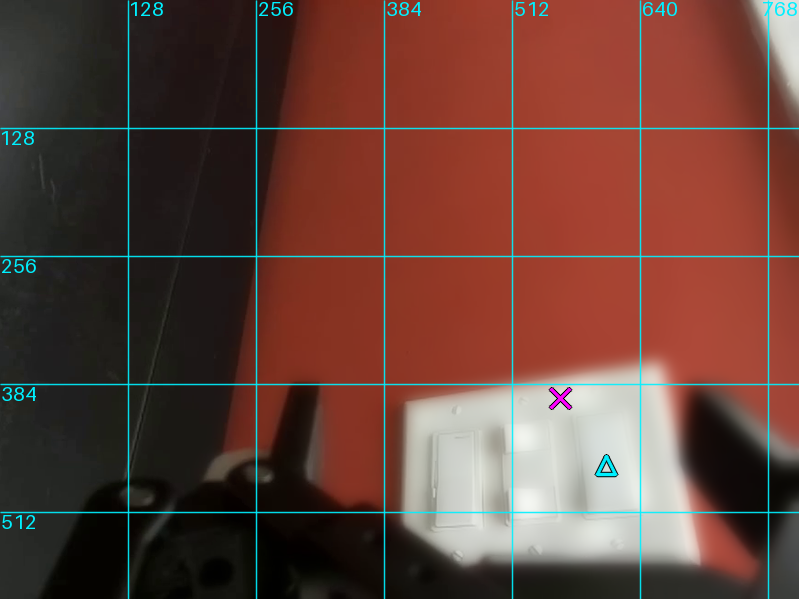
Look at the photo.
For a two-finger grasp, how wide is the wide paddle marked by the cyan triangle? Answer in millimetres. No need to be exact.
29 millimetres

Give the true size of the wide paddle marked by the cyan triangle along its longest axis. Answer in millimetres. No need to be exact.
60 millimetres

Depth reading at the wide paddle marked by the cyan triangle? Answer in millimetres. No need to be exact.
387 millimetres

